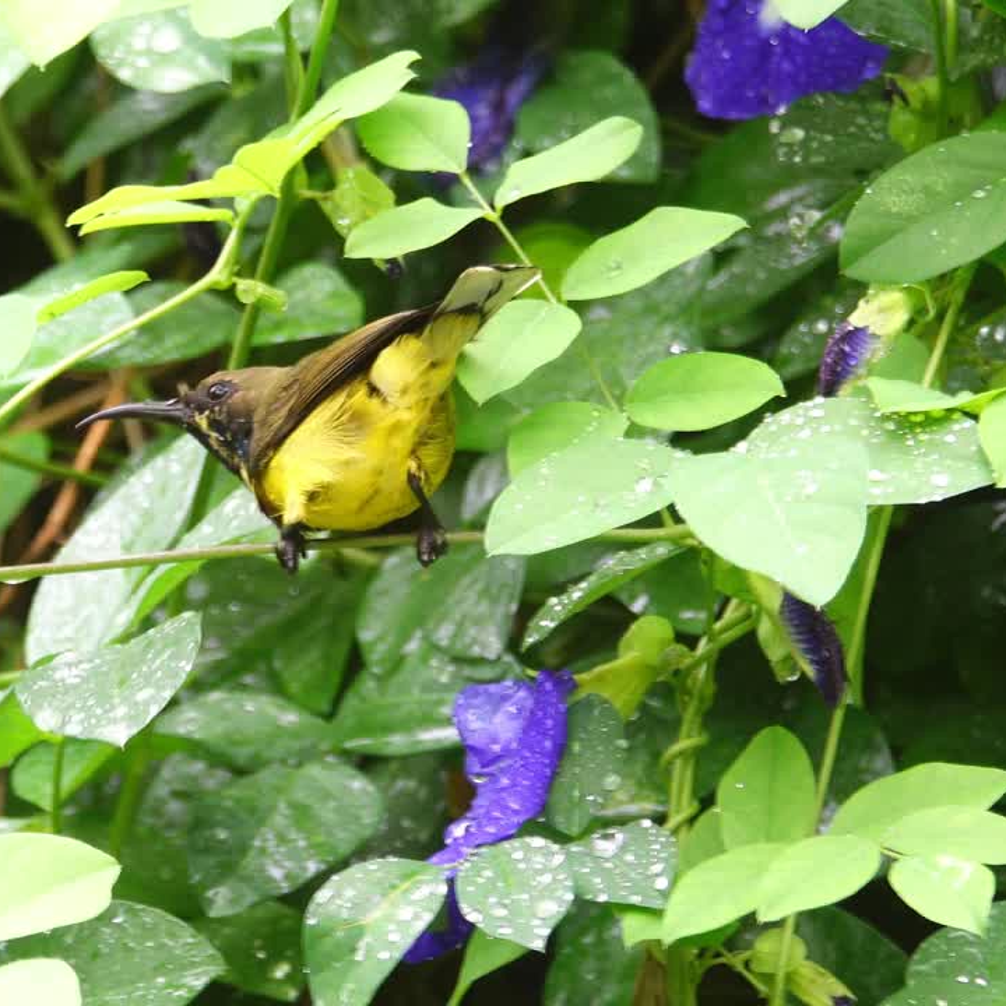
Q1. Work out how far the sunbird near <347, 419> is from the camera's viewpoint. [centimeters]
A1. ~56.2 centimeters

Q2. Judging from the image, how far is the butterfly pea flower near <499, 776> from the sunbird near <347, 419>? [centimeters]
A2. ~8.2 centimeters

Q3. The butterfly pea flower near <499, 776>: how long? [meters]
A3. ~0.062 meters

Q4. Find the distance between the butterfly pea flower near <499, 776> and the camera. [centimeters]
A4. ~53.5 centimeters

